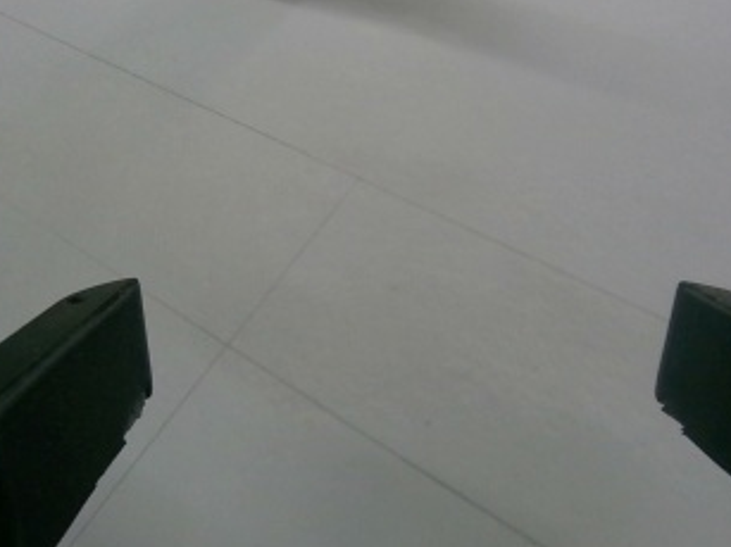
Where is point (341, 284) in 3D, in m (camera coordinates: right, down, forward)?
(-0.009, 0.004, 0.205)

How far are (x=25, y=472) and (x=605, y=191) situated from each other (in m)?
0.222

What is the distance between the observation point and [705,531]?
0.520 feet

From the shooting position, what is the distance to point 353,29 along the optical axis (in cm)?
27.9

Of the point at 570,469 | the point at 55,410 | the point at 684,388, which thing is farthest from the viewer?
the point at 570,469

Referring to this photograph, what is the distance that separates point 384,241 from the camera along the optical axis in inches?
8.39

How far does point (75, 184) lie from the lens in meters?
0.235

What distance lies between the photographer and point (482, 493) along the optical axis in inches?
6.54

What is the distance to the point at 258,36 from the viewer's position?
27.9cm

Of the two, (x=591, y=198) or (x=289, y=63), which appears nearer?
(x=591, y=198)

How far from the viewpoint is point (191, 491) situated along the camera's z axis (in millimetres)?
169

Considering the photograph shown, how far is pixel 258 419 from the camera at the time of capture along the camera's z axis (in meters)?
0.180

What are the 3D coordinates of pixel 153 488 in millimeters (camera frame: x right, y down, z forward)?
(-70, 72, 170)

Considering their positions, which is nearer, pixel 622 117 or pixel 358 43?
pixel 622 117

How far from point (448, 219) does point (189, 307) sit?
0.111 m

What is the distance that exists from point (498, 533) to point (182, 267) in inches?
5.98

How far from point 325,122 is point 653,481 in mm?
195

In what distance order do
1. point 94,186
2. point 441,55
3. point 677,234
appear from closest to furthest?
point 677,234
point 94,186
point 441,55

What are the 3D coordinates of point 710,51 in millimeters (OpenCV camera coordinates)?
(172, -111, 259)

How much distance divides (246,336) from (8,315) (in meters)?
0.099

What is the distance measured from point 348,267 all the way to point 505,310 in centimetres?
6.3

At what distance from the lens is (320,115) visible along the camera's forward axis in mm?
249
